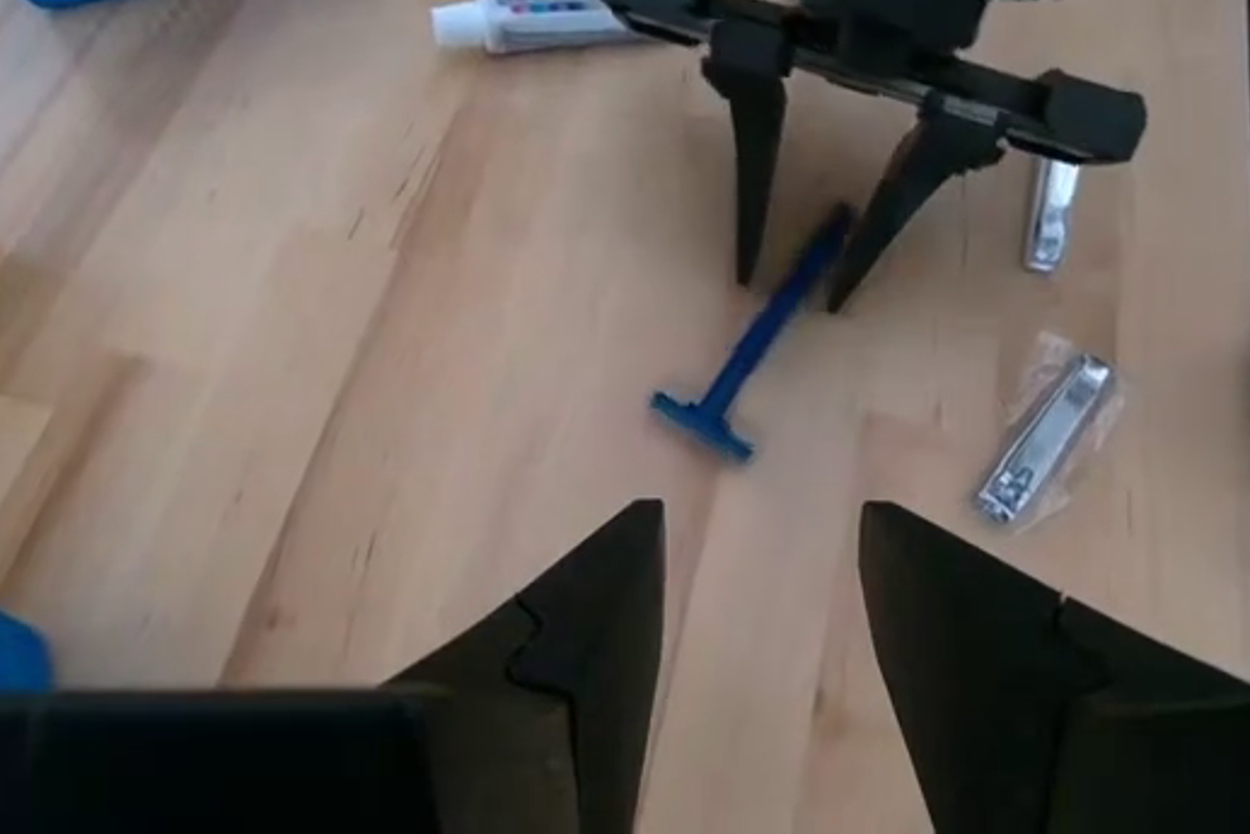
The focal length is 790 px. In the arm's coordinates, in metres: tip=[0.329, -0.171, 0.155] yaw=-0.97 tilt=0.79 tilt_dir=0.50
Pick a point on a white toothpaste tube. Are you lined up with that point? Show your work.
White toothpaste tube: pixel (513, 20)
Spot straight below the gripper: (680, 671)
Offset right in the picture ≈ -0.073 m
Offset up in the picture ≈ 0.249 m
Picture right, in the arm's axes = (cos(yaw), sin(yaw)) = (cos(-0.97), sin(-0.97)) = (0.565, -0.825)
Picture up, in the arm's axes = (-sin(yaw), cos(yaw)) = (0.825, 0.565)
Move = offset right × picture right + offset up × picture up = -0.073 × (0.565, -0.825) + 0.249 × (0.825, 0.565) = (0.164, 0.201) m
Target = tip + move = (0.329, -0.171) + (0.164, 0.201) = (0.493, 0.030) m
Length of the move = √(0.164² + 0.201²) = 0.259 m
Lined up (within 0.02 m)? 0.259 ≥ 0.02, so no
